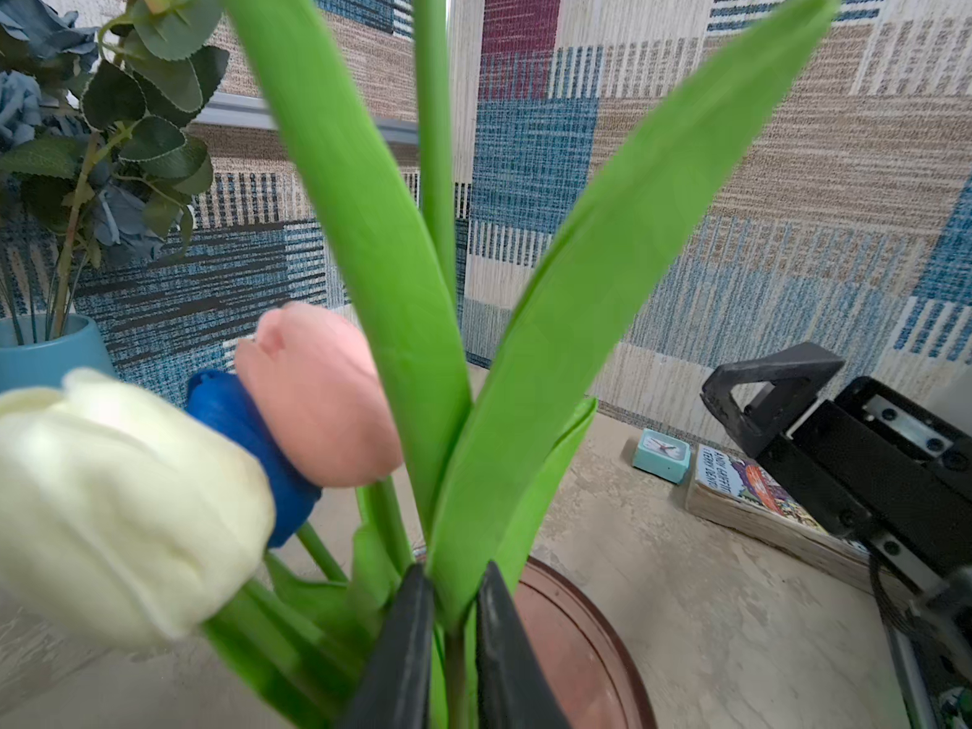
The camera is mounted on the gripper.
For a straight-on approach to the blue tulip at (222,406), what lateral and vertical repositioning does the gripper need first (inches)? No need to be exact. Leave out the unit. Positive means right and down.
Answer: -2, -1
For a straight-on approach to the white tulip at (114,508), what lateral and vertical repositioning does the gripper need first (inches)? No need to be exact. Leave out the unit. Count right and down as positive.
Answer: -2, -2
In order to align with the pink tulip at (308,369), should the arm translate left or right?
Answer: left
What's the range from the camera to the blue tulip at (222,406) (inches)? No need to be exact. Leave out the unit.
Answer: 4
